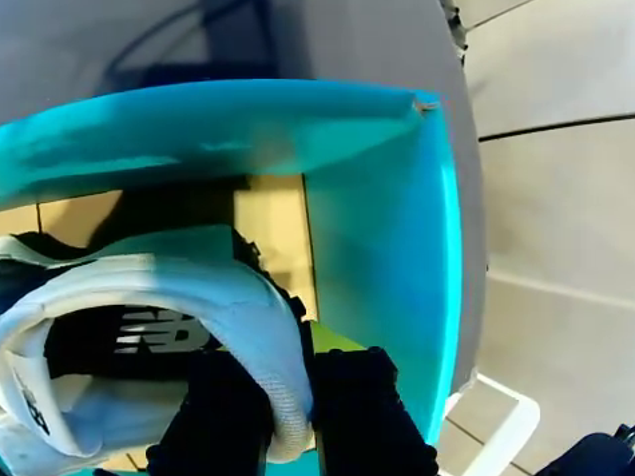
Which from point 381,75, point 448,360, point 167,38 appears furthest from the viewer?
point 381,75

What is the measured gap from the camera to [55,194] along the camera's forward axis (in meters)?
0.121

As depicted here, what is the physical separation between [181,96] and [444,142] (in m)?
0.082

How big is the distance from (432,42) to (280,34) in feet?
0.632

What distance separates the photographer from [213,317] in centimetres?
7.5

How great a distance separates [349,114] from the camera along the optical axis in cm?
8.0

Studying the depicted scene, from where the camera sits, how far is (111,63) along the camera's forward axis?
145 millimetres

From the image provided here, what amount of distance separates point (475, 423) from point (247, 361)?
1.518 meters

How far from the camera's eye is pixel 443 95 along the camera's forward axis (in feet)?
0.873

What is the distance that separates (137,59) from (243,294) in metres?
0.205

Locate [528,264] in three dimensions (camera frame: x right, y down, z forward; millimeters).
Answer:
(924, 135, 979)

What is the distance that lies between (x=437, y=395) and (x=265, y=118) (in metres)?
0.127

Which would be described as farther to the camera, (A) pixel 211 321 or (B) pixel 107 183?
(B) pixel 107 183

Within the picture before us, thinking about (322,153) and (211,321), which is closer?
(211,321)

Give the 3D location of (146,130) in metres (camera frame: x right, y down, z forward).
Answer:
(-0.050, -0.031, 0.068)

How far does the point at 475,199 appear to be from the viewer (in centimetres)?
29.7

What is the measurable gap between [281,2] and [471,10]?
1.676 metres

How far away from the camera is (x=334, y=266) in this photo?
18.1 cm

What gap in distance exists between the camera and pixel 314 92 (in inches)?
2.71

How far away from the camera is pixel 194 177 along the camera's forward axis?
16.2cm

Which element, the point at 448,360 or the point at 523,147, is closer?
the point at 448,360

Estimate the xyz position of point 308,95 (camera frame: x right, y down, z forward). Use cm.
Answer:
(-0.2, -3.8, 6.9)

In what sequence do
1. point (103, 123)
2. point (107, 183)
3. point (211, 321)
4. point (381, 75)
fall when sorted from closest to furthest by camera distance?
point (103, 123) → point (211, 321) → point (107, 183) → point (381, 75)
